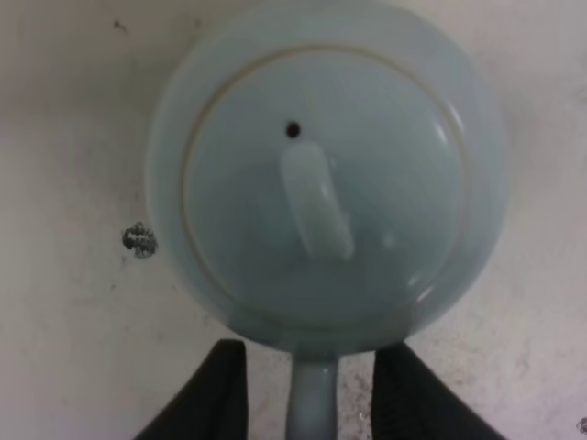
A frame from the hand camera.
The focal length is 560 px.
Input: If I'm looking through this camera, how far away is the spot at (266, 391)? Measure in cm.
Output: ~18.4 centimetres
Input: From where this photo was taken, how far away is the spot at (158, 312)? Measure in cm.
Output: ~18.2 centimetres
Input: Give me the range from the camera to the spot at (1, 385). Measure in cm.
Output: ~19.1 centimetres
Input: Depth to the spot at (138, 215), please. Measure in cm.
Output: ~17.6 centimetres
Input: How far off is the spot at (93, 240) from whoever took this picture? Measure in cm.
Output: ~17.9 centimetres
